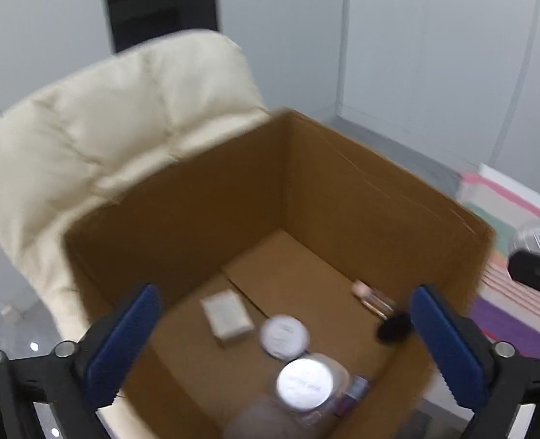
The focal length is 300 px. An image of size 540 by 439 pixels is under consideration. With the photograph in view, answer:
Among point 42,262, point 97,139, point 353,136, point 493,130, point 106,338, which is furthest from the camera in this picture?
point 353,136

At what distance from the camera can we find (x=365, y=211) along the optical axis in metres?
0.343

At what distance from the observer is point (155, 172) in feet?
0.884

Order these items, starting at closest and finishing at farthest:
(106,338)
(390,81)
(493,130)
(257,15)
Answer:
(106,338), (257,15), (493,130), (390,81)

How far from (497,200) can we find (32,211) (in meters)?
0.789

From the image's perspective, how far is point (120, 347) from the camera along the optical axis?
0.255 feet

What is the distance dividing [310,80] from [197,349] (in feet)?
4.286

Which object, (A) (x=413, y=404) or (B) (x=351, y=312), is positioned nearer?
(A) (x=413, y=404)

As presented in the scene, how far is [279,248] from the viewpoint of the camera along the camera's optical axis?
475mm

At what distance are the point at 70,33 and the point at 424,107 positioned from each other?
143.2cm

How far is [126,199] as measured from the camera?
259 mm

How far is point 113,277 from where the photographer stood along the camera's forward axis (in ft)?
0.958

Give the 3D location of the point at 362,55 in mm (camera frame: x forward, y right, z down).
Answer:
(1286, 462, -825)

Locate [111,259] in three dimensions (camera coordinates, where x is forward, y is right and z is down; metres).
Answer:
(0.278, -0.165, 0.043)

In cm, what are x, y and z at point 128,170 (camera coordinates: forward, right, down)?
(44.0, -22.9, -7.6)

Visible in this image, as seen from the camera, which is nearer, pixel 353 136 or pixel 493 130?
pixel 493 130

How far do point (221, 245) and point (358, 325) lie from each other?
219mm

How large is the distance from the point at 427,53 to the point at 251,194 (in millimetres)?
1180

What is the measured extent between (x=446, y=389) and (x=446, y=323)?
0.299 metres

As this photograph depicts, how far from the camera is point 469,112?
103.7 centimetres

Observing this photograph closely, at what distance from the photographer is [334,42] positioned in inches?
50.17

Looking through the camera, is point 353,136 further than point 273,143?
Yes

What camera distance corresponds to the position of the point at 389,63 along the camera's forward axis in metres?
1.206
